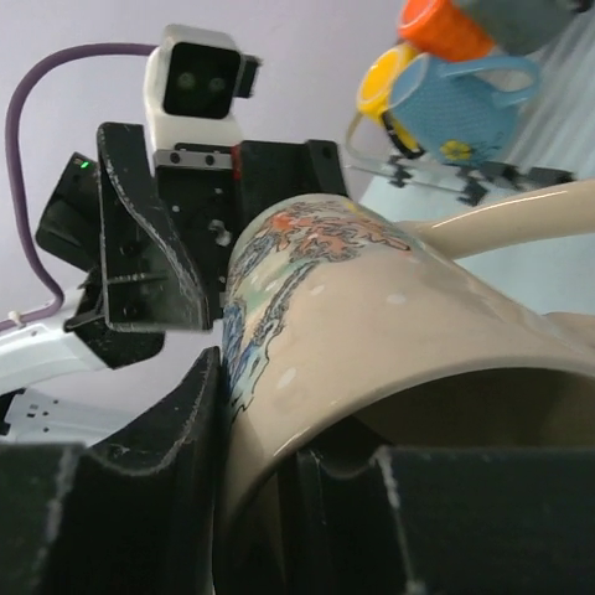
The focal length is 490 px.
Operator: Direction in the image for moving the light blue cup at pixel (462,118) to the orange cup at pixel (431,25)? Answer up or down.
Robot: Up
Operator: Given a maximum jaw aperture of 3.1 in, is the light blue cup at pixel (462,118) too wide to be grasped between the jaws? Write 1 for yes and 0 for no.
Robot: 1
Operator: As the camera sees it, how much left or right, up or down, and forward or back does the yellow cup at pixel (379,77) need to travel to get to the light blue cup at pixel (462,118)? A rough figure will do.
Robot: Right: 2 in; down: 3 in; back: 4 in
